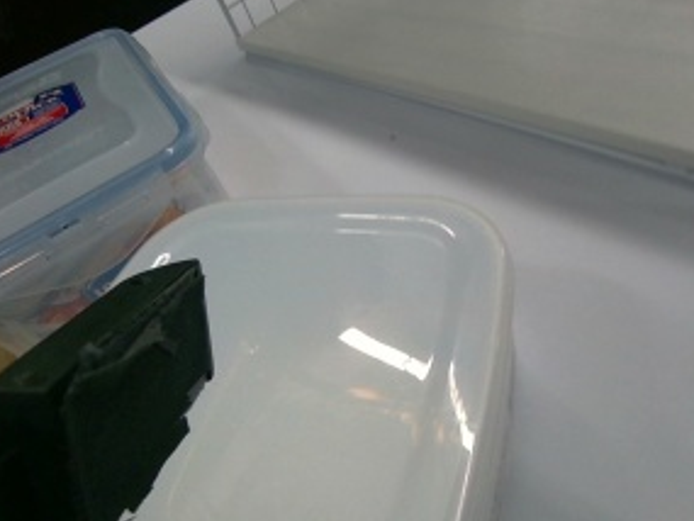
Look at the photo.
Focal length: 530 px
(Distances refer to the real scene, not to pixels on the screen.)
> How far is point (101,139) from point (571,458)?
Looks like 224 millimetres.
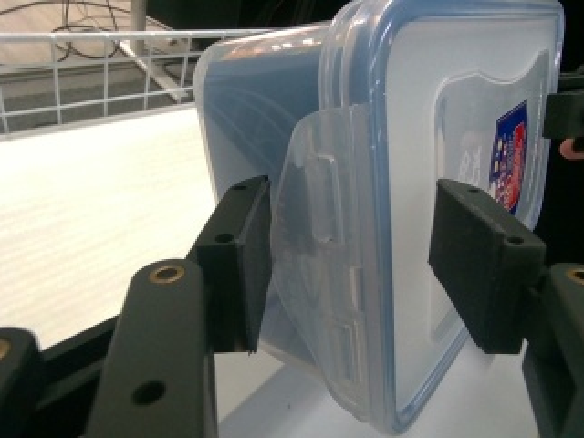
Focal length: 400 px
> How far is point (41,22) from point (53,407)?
Looks like 2156 millimetres.
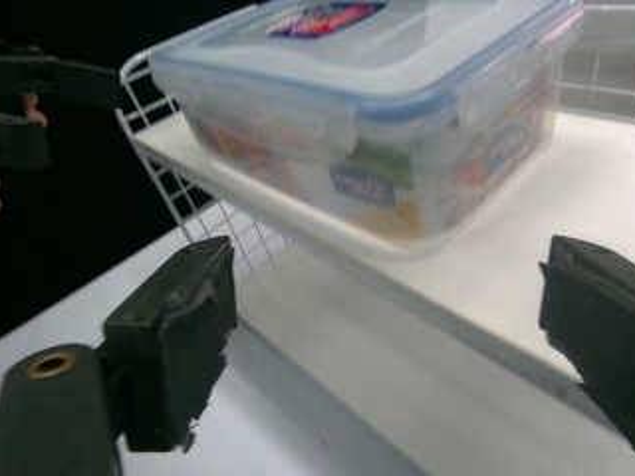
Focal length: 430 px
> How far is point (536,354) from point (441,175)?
Looks like 66 millimetres.
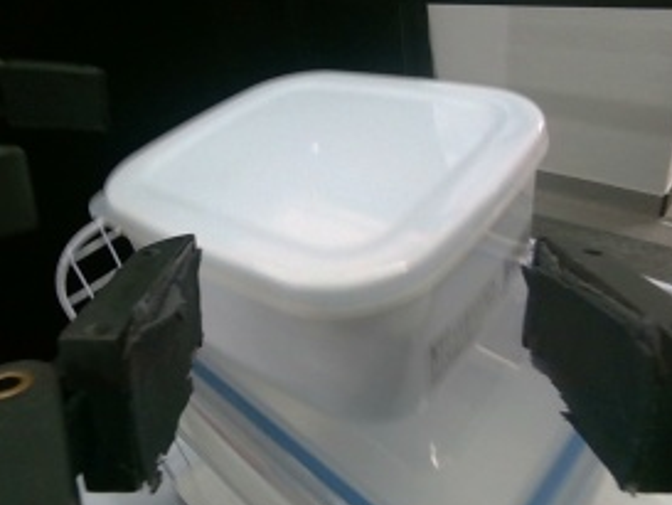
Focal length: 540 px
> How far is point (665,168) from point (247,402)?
Looks like 1652 millimetres.
